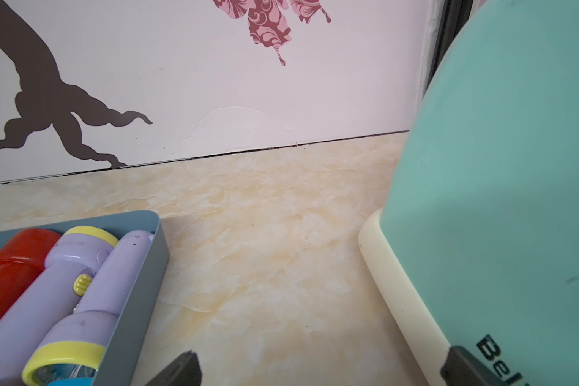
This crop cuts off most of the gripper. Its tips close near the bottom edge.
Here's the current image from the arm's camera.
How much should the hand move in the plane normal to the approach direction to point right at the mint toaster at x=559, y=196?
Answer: right 8.1 cm, up 5.5 cm
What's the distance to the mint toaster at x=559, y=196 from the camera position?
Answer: roughly 8.9 cm
